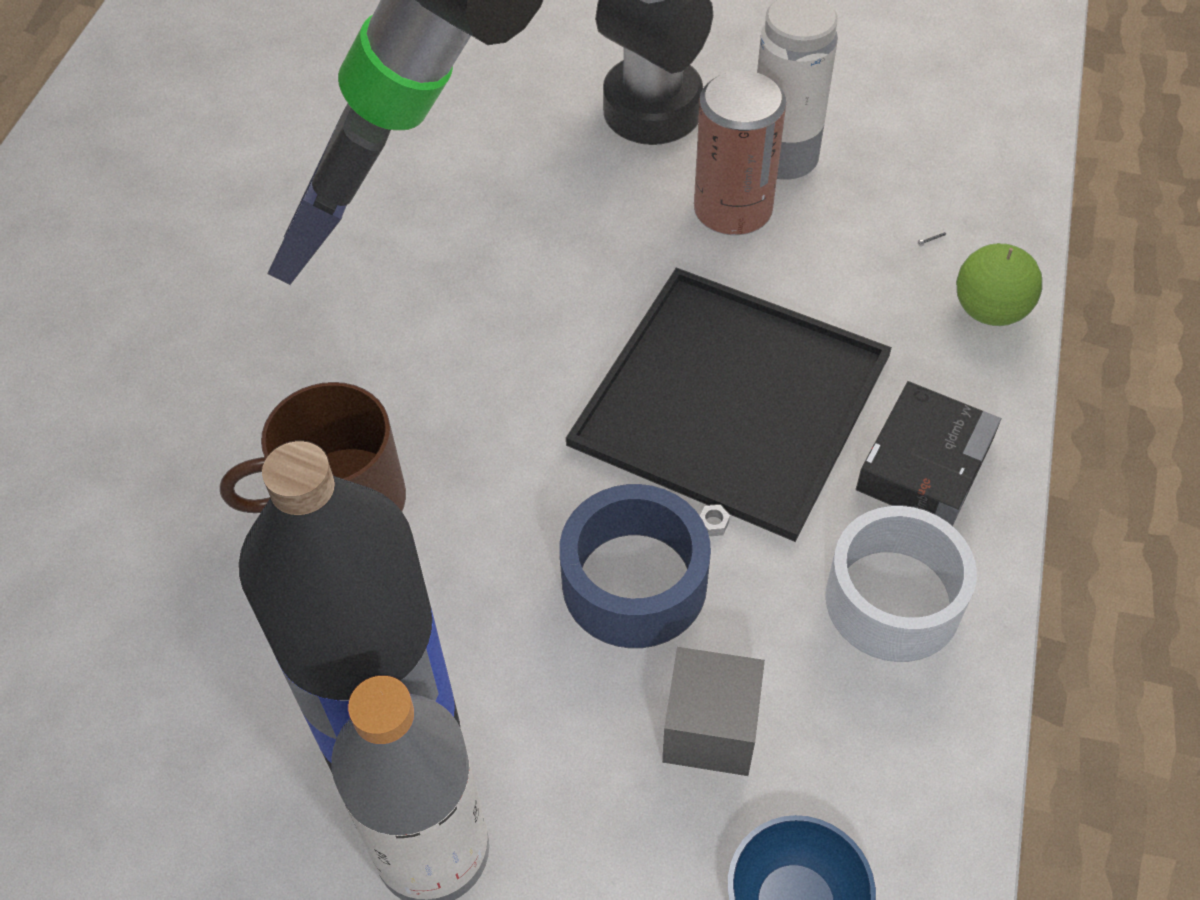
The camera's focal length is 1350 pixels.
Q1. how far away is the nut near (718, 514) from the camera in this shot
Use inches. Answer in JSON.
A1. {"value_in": 37.6}

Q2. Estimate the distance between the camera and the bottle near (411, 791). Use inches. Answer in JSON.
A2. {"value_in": 26.7}

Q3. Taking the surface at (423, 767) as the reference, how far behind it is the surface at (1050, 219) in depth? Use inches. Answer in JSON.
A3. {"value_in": 17.4}

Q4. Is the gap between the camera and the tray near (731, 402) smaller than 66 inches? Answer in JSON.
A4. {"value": true}

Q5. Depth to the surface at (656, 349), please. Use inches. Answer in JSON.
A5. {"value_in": 41.1}

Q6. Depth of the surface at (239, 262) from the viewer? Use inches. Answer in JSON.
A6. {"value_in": 43.5}

